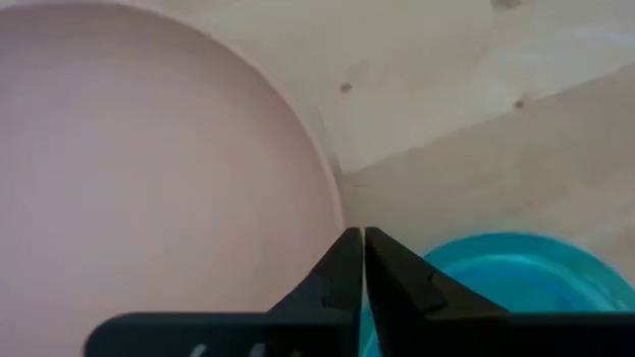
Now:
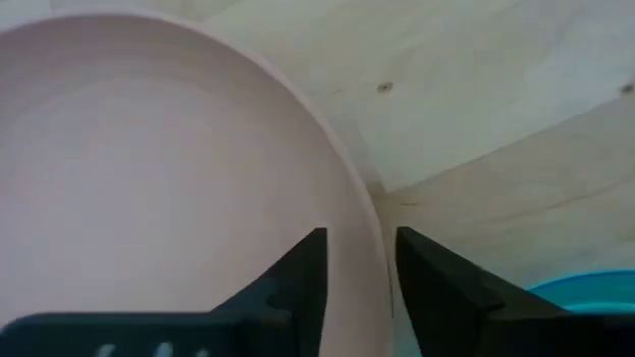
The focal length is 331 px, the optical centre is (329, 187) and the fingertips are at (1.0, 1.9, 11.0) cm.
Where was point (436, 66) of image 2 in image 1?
[387, 74]
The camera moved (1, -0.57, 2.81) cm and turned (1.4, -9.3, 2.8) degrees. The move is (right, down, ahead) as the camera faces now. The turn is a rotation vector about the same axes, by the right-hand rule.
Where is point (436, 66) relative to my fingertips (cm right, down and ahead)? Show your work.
Match in image 1: (387, 74)
Lens distortion: small
With the camera's turn undone = (387, 74) rotated by (-1.4, 9.3, -2.8) degrees = (438, 74)
Shift in y = 74 - 66 = 8 px, too small to triangulate
Depth ~ 13.3 cm
Right of the camera = (x - centre x) * depth / focal length = (436 - 329) * 13.3 / 331 = 4.3 cm
Down from the camera = (y - centre y) * depth / focal length = (66 - 187) * 13.3 / 331 = -4.9 cm
From the fingertips = (right, down, depth) - fingertips = (4.3, -4.9, 13.3) - (1.0, 1.9, 11.0) = (3.3, -6.8, 2.3) cm
Is that point where the fingertips would close? no
